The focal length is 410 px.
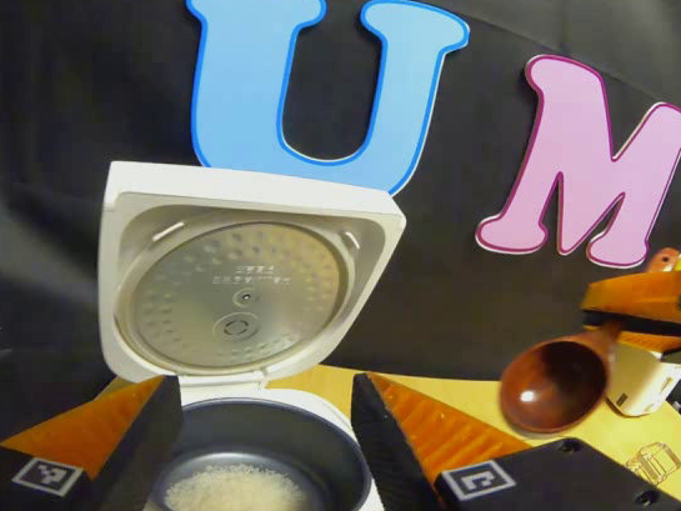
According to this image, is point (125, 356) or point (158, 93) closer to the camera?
point (125, 356)

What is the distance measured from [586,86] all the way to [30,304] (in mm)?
933

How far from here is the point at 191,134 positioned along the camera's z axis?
0.438 m

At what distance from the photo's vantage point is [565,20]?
380 mm

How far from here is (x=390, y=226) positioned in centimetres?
32.9

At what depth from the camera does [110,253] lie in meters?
0.223

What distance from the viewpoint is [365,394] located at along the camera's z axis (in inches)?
5.49

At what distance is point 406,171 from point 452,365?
42.4 cm

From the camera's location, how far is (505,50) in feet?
1.323

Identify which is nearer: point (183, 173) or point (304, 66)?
point (183, 173)

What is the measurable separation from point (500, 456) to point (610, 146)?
0.552 m

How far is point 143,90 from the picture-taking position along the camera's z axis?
0.405 meters

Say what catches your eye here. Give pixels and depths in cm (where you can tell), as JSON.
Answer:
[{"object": "rice cooker", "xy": [253, 492], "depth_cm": 36.2}, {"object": "wooden spoon", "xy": [554, 382]}]

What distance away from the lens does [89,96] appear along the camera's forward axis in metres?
0.401

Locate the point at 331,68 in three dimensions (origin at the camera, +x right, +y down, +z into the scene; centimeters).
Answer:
(-0.3, -24.1, 41.0)

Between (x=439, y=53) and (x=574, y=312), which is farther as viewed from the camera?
(x=574, y=312)

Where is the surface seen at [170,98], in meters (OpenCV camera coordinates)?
(-0.201, -0.214, 0.413)

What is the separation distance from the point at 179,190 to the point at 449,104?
35.4 centimetres
